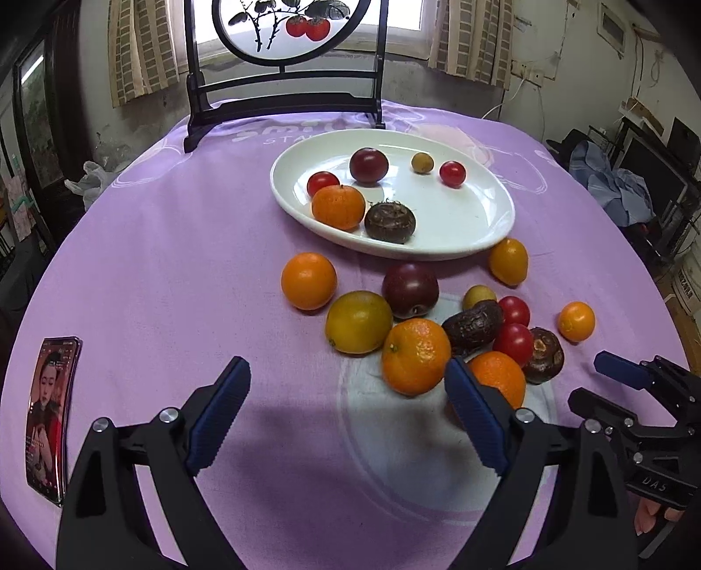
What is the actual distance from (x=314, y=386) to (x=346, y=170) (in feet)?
0.809

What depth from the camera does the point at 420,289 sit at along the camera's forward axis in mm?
168

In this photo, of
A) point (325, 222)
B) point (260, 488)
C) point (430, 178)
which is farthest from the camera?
point (430, 178)

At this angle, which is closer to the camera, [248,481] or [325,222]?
[248,481]

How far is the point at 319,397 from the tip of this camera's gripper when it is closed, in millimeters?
39

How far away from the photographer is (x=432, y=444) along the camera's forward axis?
0.132 meters

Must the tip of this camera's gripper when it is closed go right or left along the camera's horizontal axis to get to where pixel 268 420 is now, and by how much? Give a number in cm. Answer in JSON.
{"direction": "left", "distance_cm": 4.5}

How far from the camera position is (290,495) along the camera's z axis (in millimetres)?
112

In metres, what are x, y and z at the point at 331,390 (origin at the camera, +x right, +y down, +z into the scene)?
(-0.009, 0.060, 0.153)

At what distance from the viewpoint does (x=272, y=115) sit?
0.444 metres

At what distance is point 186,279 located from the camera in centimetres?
19.7

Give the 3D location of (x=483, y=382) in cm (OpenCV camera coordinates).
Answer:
(7.1, 4.9, 12.2)

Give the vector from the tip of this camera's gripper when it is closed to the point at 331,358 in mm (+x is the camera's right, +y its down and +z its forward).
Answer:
(-9, 9, 36)

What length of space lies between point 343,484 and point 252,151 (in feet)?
1.295

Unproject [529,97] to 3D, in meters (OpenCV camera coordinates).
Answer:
(0.840, -0.878, 0.785)

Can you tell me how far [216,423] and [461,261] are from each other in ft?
0.715

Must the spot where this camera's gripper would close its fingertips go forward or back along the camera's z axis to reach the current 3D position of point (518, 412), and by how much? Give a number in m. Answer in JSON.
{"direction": "back", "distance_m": 0.062}

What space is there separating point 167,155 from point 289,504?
51.6 cm

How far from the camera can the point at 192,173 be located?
11.95 inches

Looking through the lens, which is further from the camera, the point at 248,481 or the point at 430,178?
the point at 430,178

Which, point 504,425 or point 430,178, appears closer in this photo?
point 504,425

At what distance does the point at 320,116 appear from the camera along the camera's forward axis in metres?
0.444

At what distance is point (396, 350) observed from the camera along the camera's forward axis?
0.455 ft

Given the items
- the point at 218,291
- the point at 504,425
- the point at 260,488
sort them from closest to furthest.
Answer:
1. the point at 504,425
2. the point at 260,488
3. the point at 218,291

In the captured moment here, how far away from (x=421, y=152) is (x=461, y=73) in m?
0.709

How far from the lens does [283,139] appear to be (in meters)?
0.355

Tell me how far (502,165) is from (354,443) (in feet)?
1.465
